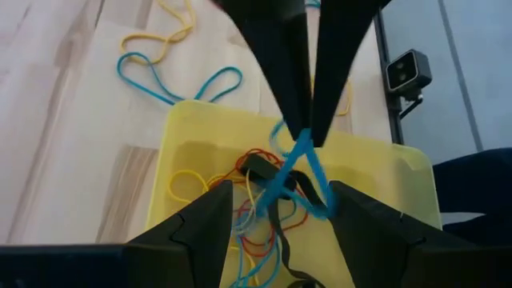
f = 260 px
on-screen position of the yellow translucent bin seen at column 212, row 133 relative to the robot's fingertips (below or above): above
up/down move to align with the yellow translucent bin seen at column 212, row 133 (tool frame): 2.0 cm down
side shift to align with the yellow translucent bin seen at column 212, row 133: 5.7 cm to the left
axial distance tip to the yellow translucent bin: 15.4 cm
